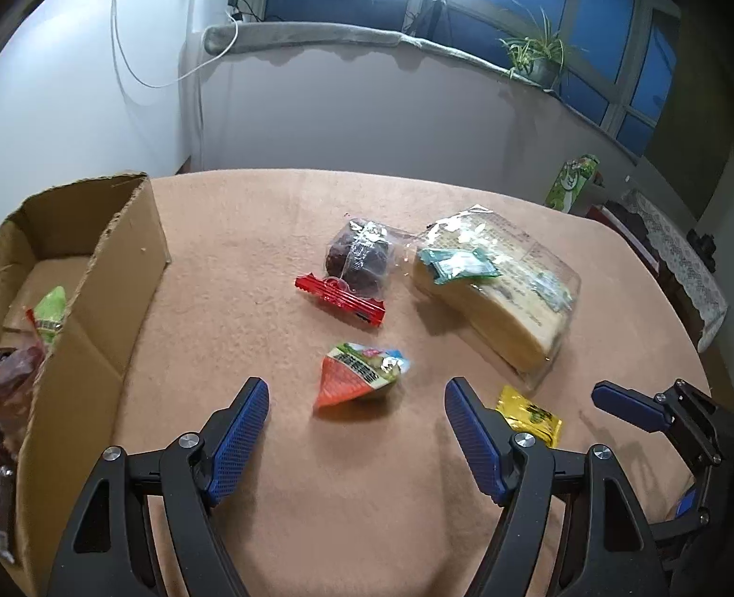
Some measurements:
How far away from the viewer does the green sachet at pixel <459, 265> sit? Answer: ~15.6 centimetres
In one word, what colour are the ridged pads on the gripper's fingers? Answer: Blue
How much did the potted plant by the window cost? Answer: The photo doesn't show what the plant cost, so I can't tell.
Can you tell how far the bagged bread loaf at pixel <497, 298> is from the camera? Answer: ~15.3 centimetres
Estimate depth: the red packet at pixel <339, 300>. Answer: ~15.7 centimetres
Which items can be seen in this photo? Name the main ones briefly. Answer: Wrapped snacks, open box, gripper fingers, table, potted plant, windows
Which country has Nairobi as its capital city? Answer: Nairobi is the capital of Kenya.
